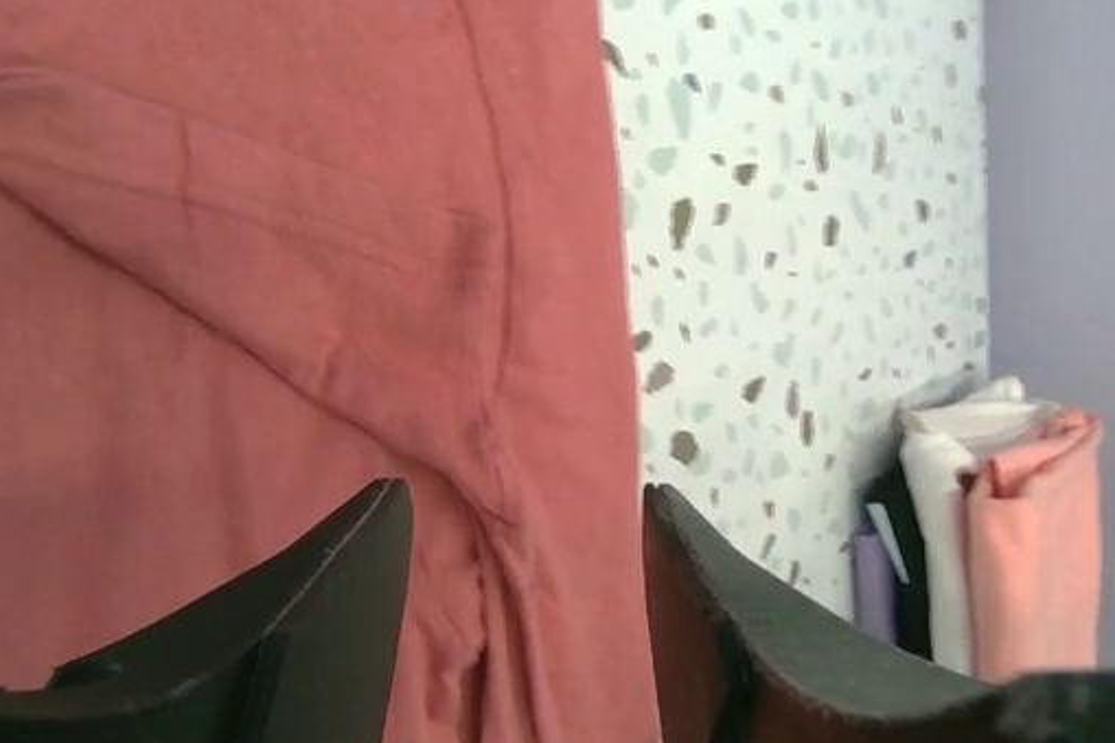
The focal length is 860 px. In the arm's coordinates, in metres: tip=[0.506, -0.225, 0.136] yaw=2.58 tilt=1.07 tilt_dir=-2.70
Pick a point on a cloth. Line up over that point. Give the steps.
Cloth: pixel (246, 117)
Where the gripper would land: (224, 439)
Error right in the image ~ 0.005 m
Error up in the image ~ 0.090 m
Image right, in the arm's axes = (cos(yaw), sin(yaw)) = (cos(2.58), sin(2.58)) = (-0.846, 0.533)
Image up, in the arm's axes = (-sin(yaw), cos(yaw)) = (-0.533, -0.846)
Move = error right * image right + error up * image up = 0.005 * (-0.846, 0.533) + 0.090 * (-0.533, -0.846) = (-0.052, -0.073) m
Target = tip + move = (0.506, -0.225) + (-0.052, -0.073) = (0.454, -0.298) m
Length of the move = sqrt((-0.052)**2 + (-0.073)**2) = 0.090 m
Lined up to begin with (within 0.02 m)? 0.090 >= 0.02, so no
